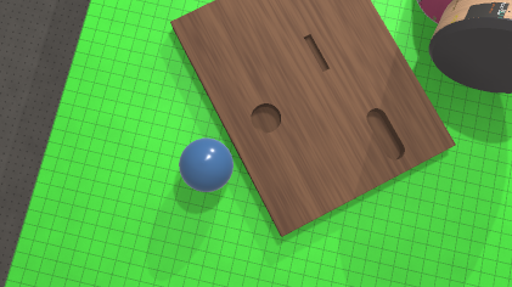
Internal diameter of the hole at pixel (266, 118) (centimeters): 2
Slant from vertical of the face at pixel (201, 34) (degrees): 90
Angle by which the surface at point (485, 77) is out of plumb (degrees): 0
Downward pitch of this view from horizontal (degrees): 80
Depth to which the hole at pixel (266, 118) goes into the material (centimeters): 1
